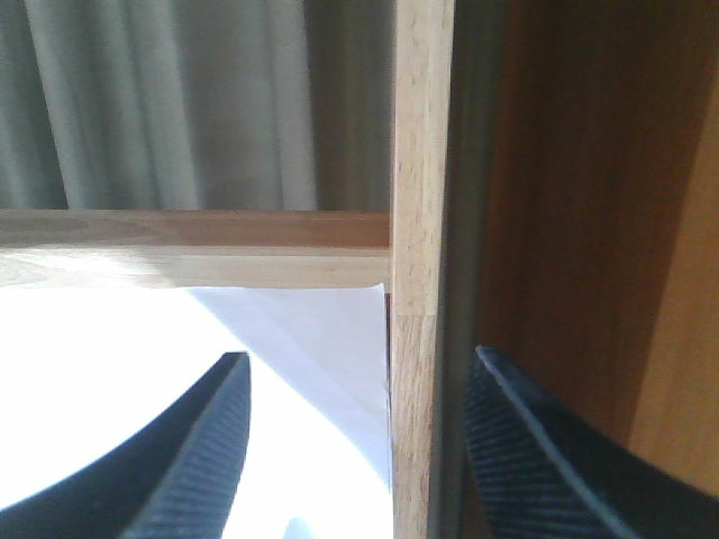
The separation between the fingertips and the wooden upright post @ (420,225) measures 3 inches.
